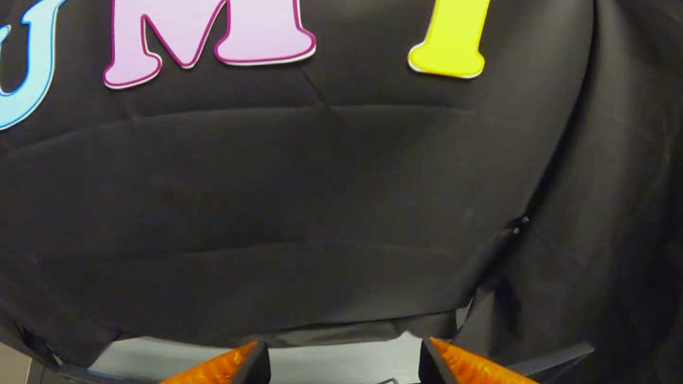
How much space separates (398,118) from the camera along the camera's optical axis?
508 mm

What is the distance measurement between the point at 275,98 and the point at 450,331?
1.082 m

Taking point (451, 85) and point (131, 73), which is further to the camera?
point (451, 85)

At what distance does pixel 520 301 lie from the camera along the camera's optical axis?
0.700 meters

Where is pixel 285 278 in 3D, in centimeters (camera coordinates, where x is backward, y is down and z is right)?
(-71.3, 24.2, -13.9)

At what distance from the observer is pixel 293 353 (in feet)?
3.037

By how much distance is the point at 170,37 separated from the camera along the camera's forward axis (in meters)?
0.352

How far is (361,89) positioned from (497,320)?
0.849 m

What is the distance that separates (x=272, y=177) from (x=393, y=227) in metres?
0.291

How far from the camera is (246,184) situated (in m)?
0.544

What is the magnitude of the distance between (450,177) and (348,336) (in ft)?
2.443

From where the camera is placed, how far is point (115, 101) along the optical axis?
0.388m

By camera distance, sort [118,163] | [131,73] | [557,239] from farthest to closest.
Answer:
[557,239], [118,163], [131,73]

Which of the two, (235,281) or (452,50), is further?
(235,281)

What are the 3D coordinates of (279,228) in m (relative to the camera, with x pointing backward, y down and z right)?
(-0.616, 0.085, -0.129)

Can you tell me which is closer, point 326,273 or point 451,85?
point 451,85

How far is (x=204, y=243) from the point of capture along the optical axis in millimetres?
608

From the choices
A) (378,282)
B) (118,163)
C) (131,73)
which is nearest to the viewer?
(131,73)

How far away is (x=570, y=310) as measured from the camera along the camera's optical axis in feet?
1.767

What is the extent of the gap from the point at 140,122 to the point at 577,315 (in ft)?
3.462

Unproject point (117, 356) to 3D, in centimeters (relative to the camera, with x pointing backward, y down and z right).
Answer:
(-81.7, 76.2, -97.3)

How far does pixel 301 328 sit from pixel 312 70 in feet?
2.940

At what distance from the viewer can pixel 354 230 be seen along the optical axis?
64.9cm
